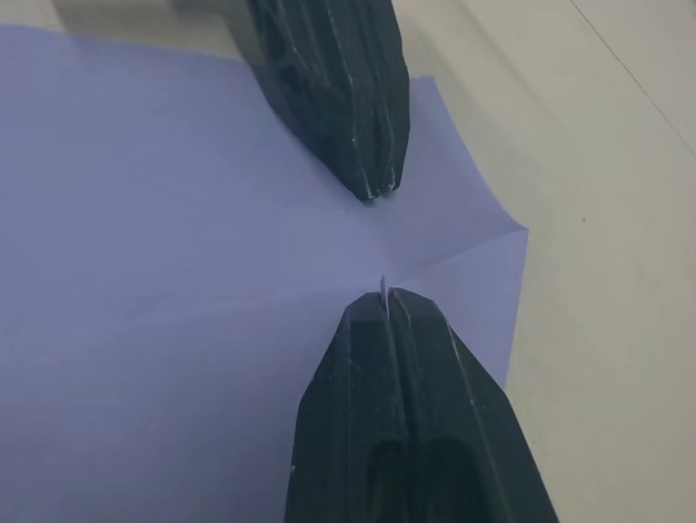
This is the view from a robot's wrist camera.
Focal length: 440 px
Question: Determine whether the spot at [208, 50] is positioned farther from the camera than the spot at [451, 366].
Answer: Yes

Question: Determine whether the spot at [474, 174] is positioned farther from the camera than the spot at [287, 158].
Answer: Yes

Question: depth of the spot at [339, 294]
(Unit: inches)
Answer: 4.0 inches

Question: Can you estimate how far the spot at [474, 174] is from the spot at [451, 366]? (Unit: inches)
Answer: 3.6 inches

Question: please estimate depth for the spot at [356, 100]
(Unit: inches)
Answer: 3.8 inches

Question: Camera-to-spot at [306, 314] range? (Unit: inches)
Answer: 3.7 inches

Question: how far the spot at [306, 314] from the spot at [287, 158]
(Unit: inches)
Answer: 1.6 inches

